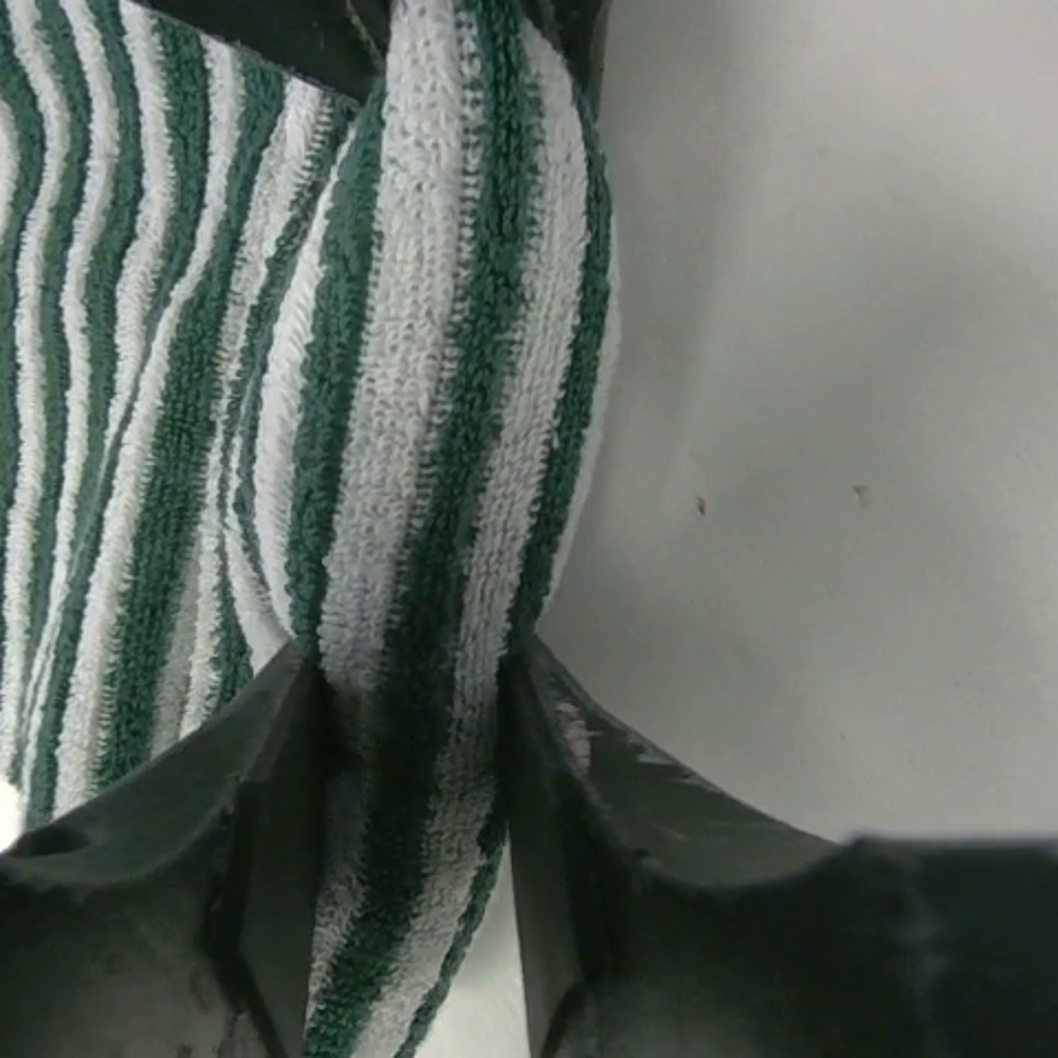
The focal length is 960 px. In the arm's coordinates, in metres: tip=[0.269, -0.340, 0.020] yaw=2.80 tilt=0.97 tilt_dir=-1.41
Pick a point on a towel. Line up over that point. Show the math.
Towel: at (144, 375)
Where the gripper would land: (444, 642)
Gap right in the picture ~ -0.045 m
Gap up in the picture ~ 0.044 m
Picture right, in the arm's axes = (cos(yaw), sin(yaw)) = (cos(2.80), sin(2.80)) = (-0.942, 0.335)
Picture up, in the arm's axes = (-sin(yaw), cos(yaw)) = (-0.335, -0.942)
Move = gap right * picture right + gap up * picture up = -0.045 * (-0.942, 0.335) + 0.044 * (-0.335, -0.942) = (0.028, -0.057) m
New position = tip + move = (0.269, -0.340) + (0.028, -0.057) = (0.297, -0.397) m
Length of the move = sqrt(0.028**2 + (-0.057)**2) = 0.064 m
Already lined up (within 0.02 m)? 0.064 >= 0.02, so no
